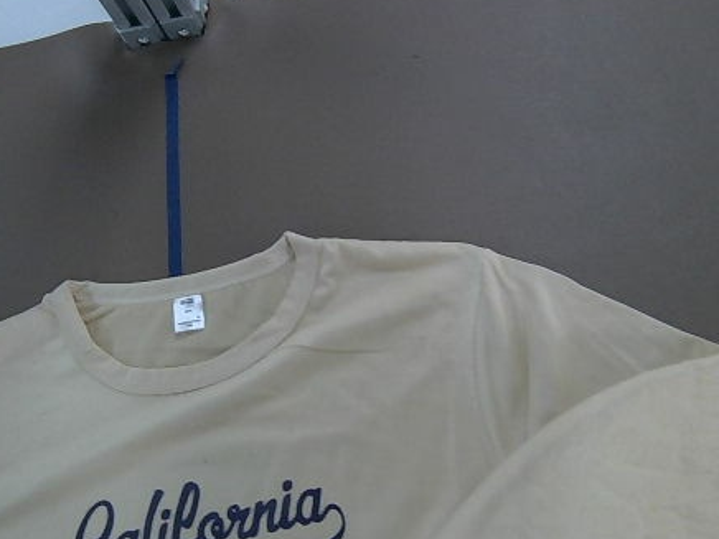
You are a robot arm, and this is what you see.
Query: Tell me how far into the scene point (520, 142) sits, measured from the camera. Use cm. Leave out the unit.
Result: 52.5
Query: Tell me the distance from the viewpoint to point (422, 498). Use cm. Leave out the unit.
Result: 45.8
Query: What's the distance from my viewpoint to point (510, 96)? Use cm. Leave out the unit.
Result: 53.7
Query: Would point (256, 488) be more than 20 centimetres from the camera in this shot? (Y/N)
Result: Y
